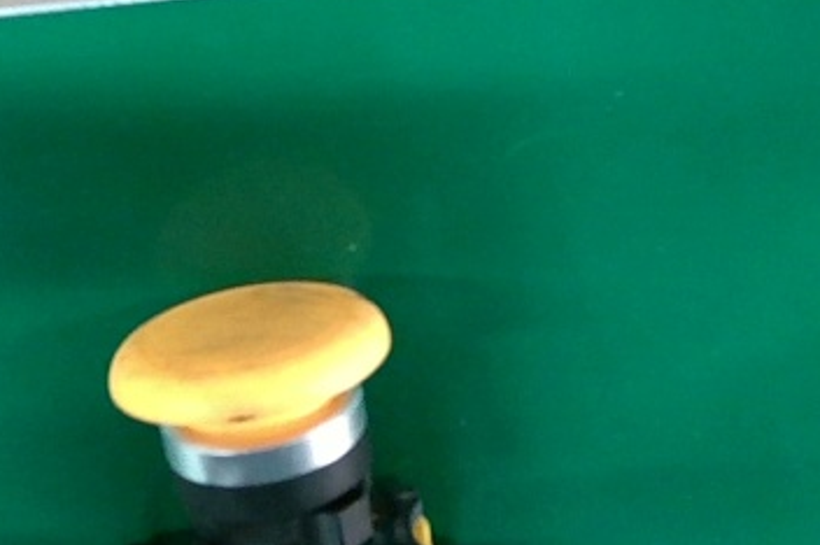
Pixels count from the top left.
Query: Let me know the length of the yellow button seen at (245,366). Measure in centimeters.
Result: 3.9 cm
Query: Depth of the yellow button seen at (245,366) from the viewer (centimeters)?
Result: 12.0 cm
